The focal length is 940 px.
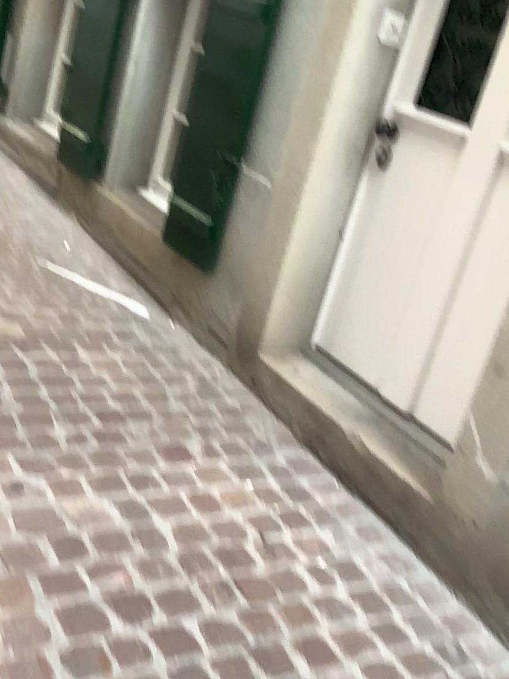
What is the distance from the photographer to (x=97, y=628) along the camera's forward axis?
1.85 metres

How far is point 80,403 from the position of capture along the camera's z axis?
2674 mm

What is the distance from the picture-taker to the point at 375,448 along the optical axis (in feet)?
8.69

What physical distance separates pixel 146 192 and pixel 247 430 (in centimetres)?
156

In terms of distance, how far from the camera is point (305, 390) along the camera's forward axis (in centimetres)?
289

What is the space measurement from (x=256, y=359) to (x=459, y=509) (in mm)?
983

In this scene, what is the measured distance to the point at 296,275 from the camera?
120 inches

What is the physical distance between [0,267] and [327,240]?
1208 millimetres

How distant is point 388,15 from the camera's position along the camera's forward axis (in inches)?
112

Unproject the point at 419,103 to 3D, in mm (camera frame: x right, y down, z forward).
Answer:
(497, -708, 2827)

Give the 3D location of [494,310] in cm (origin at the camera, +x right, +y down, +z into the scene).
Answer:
(65, -8, 251)

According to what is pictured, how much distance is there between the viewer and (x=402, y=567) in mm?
2389

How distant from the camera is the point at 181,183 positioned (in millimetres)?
3392

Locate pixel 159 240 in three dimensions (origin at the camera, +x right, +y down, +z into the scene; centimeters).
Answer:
(-37, -39, 371)

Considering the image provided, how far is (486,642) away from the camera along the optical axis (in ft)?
7.12

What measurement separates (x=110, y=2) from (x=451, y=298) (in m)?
2.27

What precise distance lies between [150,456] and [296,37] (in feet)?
4.47
